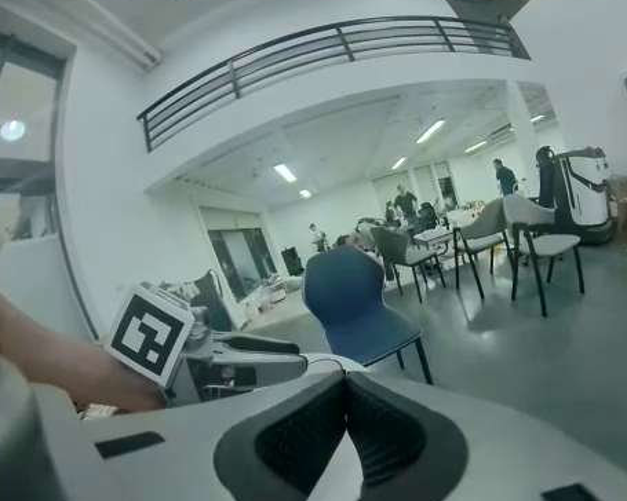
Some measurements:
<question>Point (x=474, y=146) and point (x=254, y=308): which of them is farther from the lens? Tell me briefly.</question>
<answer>Point (x=474, y=146), I'd say.</answer>
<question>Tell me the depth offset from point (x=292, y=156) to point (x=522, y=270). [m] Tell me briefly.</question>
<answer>Estimated -3.09 m.</answer>
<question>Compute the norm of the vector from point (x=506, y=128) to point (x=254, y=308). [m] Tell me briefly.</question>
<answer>Roughly 9.88 m.</answer>
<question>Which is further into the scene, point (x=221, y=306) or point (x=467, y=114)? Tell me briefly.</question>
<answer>Point (x=467, y=114), I'd say.</answer>
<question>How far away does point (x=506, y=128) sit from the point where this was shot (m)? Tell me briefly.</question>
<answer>4.83 m.</answer>
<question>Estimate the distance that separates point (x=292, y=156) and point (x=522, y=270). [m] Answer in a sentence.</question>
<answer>They're about 5.03 m apart.</answer>
